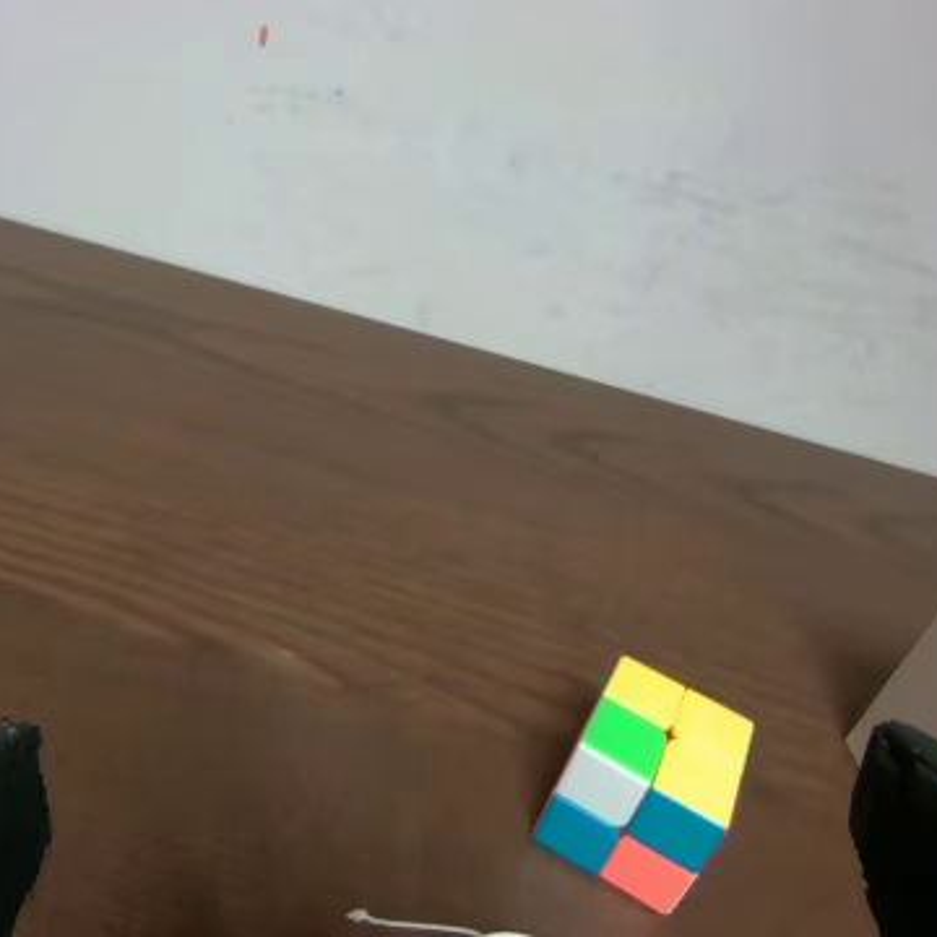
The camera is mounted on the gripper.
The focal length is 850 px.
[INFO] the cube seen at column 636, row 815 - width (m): 0.049
